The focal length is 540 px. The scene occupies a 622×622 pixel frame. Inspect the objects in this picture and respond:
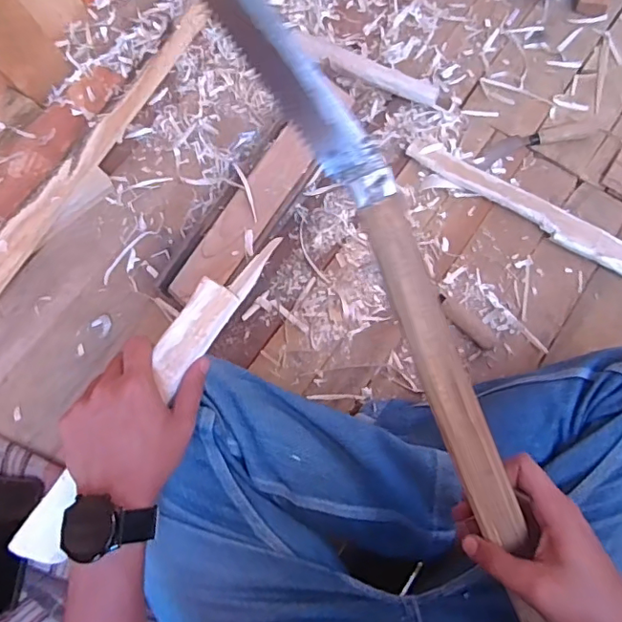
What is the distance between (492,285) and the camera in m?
0.747

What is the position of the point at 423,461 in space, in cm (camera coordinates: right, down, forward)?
(11.2, 14.6, 53.2)

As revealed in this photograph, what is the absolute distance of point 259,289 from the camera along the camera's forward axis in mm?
761

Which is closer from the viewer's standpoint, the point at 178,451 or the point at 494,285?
the point at 178,451

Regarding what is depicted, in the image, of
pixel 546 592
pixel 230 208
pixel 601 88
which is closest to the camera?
pixel 546 592

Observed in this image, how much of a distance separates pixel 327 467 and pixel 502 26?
763 millimetres

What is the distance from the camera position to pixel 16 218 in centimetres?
73.4

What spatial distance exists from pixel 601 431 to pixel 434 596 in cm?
22.0

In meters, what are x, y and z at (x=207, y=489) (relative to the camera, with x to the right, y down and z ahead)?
(-0.089, 0.155, 0.485)

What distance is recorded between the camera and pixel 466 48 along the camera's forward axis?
845 mm

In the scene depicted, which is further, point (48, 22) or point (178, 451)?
point (48, 22)

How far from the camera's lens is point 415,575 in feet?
2.062

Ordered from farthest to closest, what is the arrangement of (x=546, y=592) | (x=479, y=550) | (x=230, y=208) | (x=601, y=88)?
(x=601, y=88) > (x=230, y=208) > (x=479, y=550) > (x=546, y=592)

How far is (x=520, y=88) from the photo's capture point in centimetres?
81.4

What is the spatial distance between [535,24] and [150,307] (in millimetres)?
760

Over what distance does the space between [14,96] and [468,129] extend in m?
0.682

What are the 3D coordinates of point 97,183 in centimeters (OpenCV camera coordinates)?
(-30.7, -18.6, 78.2)

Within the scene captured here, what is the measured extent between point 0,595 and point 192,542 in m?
0.347

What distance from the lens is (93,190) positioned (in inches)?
30.74

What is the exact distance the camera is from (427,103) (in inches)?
31.80

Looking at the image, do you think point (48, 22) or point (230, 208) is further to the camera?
point (48, 22)

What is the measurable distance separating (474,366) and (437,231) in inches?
7.82

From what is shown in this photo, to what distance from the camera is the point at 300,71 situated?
345mm
